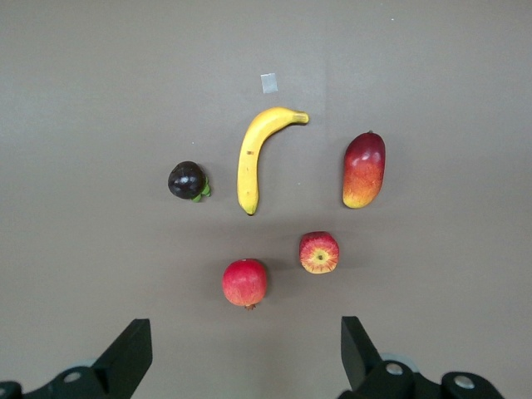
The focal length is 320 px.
A gripper heading camera-right to come level with the fruit @ <364, 157> halts here. Which error is this, stopped short or overshot? Return JSON.

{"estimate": "stopped short"}

If a robot told to pick up whichever of the banana or the fruit @ <364, 157> is on the left grabbed the wrong one, which did it grab? Return JSON.

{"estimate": "the fruit"}

